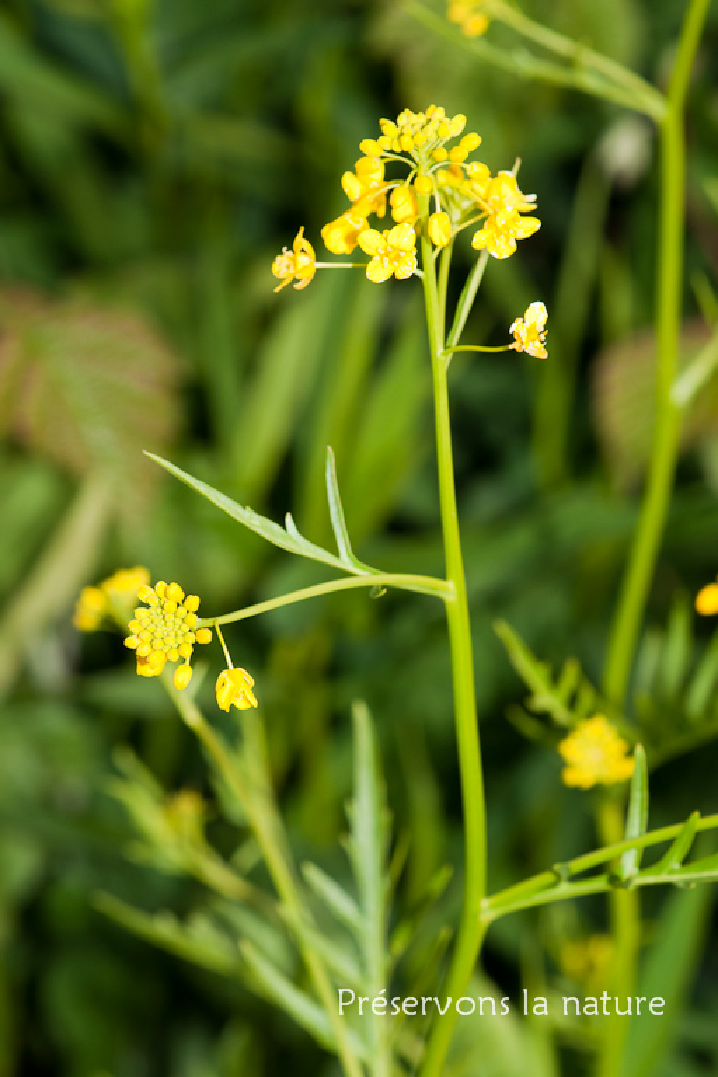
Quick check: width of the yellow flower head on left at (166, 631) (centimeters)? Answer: 0.8 cm.
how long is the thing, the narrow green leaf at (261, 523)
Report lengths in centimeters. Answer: 2.6 cm.
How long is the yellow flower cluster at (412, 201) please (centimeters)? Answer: 2.7 cm.
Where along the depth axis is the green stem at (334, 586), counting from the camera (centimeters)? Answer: 14.1 cm.
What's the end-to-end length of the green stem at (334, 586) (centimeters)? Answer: 2.7 cm.
